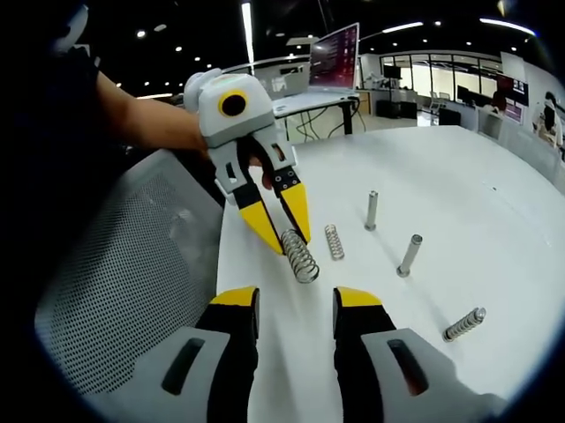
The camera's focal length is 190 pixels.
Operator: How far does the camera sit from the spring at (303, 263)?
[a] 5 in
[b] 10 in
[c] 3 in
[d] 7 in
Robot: a
